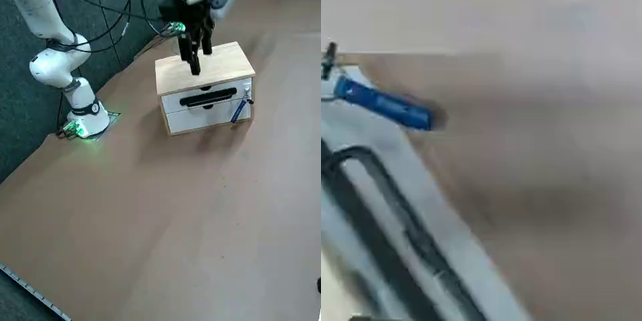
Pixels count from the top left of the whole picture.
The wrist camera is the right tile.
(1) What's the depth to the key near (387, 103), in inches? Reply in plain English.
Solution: From the viewpoint of this photo, the key near (387, 103) is 18.4 inches away.
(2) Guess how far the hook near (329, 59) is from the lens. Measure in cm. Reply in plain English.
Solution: In this image, the depth of the hook near (329, 59) is roughly 44.6 centimetres.
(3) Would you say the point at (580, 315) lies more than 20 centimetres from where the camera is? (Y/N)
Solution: Y.
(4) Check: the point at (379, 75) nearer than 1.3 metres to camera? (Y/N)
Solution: Y.
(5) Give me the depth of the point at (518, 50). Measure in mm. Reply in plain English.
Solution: The range from the camera to the point at (518, 50) is 518 millimetres.
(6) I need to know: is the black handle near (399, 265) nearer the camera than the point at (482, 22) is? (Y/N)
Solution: Y.
